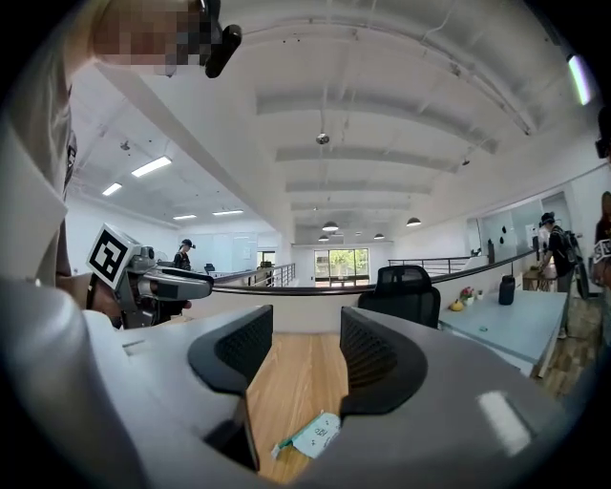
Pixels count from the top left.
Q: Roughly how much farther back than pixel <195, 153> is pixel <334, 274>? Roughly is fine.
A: 5.4 m
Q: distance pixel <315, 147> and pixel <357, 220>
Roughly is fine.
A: 4.3 m
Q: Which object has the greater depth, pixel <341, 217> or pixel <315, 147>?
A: pixel <341, 217>
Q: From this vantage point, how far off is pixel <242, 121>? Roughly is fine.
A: 1.6 m
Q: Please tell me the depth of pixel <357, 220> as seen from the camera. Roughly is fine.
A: 6.5 m
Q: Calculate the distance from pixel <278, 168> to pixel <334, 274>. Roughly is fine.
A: 5.0 m
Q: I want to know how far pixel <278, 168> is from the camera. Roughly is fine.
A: 3.7 m
